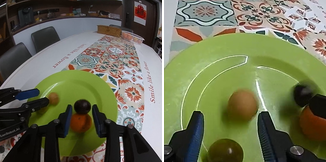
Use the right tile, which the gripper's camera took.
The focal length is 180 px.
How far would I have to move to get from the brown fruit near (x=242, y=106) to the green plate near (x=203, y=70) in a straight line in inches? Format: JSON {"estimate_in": 2.4}
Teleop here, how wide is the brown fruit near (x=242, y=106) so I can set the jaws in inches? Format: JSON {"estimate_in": 1.1}
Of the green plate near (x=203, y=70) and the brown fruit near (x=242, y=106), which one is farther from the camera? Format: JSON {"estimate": "green plate"}
